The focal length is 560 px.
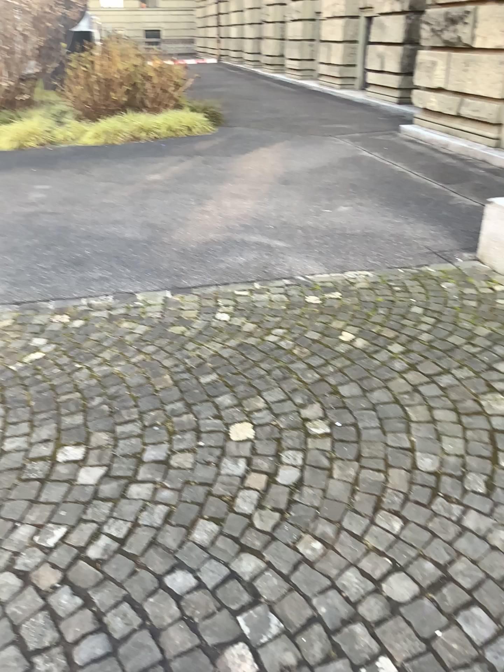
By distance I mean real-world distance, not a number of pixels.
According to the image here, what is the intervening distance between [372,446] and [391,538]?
1.46 ft

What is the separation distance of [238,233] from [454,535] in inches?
122

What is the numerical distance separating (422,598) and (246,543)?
0.53m

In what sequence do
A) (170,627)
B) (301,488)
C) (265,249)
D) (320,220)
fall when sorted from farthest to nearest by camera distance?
(320,220)
(265,249)
(301,488)
(170,627)

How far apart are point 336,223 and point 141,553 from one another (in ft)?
11.4

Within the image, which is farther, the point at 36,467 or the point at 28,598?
the point at 36,467

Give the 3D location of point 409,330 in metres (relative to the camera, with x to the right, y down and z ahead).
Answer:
(0.85, 0.01, 2.98)

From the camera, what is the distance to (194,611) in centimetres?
155

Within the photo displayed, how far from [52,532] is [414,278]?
2.67 meters

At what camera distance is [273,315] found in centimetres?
315

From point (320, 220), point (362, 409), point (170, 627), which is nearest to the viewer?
point (170, 627)

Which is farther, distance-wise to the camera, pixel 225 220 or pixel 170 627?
pixel 225 220

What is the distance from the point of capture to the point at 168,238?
4.18 meters

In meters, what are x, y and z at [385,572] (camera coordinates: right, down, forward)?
(0.40, 0.72, 1.65)

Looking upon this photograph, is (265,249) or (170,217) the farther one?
(170,217)

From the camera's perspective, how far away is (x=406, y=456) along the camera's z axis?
2.10 metres

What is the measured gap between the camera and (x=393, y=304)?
3.27 metres

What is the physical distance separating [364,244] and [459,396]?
6.52 feet

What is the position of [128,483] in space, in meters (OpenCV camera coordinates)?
(-0.44, 0.55, 2.00)

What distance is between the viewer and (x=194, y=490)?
196 centimetres

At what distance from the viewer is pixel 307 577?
1638 millimetres

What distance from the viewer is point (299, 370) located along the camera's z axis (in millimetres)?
2646

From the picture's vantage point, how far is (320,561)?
1.69m
